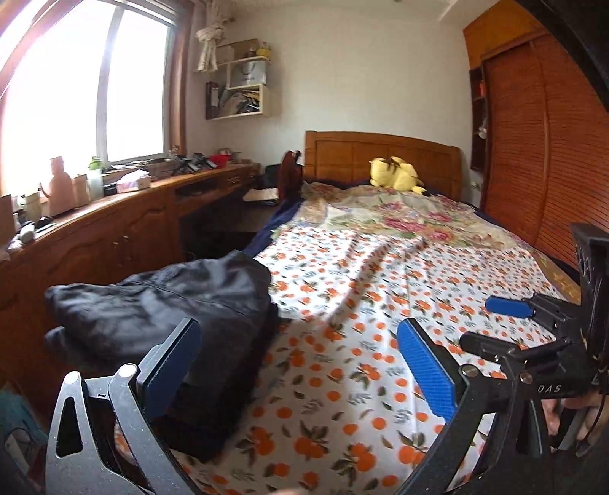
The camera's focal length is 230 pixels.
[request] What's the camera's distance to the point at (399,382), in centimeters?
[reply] 32.3
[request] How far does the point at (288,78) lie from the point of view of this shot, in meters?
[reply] 1.693
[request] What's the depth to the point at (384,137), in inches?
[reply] 68.9
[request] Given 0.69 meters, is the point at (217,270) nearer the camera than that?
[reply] Yes.
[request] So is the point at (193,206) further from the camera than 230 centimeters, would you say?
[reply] No.
